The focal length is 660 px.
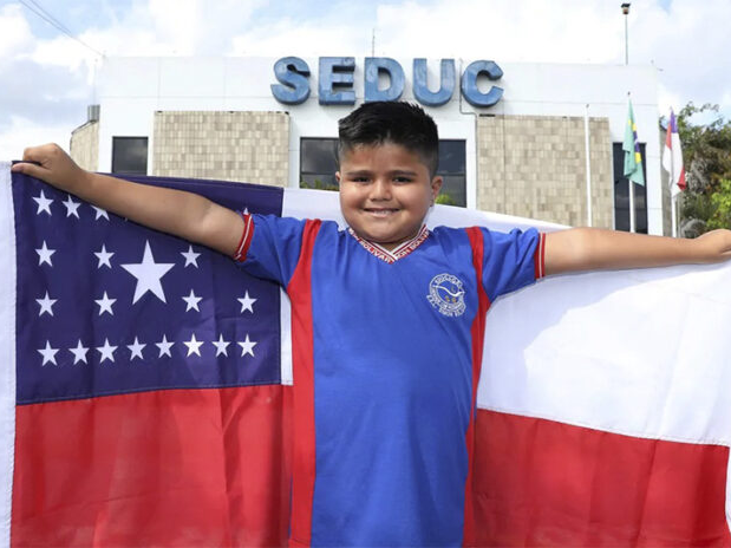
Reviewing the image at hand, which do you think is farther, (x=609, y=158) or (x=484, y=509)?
(x=609, y=158)

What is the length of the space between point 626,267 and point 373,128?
43.8 inches

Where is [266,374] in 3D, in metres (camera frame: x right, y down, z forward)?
(-0.38, 0.38, 2.52)

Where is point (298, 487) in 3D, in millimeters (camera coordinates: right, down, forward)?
(-221, 700, 2178)

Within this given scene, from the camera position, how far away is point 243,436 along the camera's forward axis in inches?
97.0

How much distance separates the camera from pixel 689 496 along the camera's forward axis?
8.38 ft

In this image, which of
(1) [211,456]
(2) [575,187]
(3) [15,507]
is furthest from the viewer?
(2) [575,187]

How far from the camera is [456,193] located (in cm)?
2111

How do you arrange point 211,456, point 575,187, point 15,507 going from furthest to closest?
point 575,187 → point 211,456 → point 15,507

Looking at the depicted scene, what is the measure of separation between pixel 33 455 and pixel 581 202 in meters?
20.5

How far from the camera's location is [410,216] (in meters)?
2.19

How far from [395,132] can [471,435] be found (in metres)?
1.06

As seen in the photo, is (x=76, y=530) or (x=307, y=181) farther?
(x=307, y=181)

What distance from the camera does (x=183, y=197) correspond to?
87.9 inches

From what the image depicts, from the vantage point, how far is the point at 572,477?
262 cm

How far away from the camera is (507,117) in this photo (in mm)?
21230

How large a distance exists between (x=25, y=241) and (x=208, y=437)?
35.9 inches

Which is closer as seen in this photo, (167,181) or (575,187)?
(167,181)

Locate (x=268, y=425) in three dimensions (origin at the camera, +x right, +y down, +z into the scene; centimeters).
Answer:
(-36, 57, 249)

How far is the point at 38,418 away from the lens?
6.84 feet

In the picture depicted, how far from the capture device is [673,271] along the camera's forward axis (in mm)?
2610

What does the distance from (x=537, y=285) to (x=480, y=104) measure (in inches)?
774

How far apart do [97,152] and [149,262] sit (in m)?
21.1
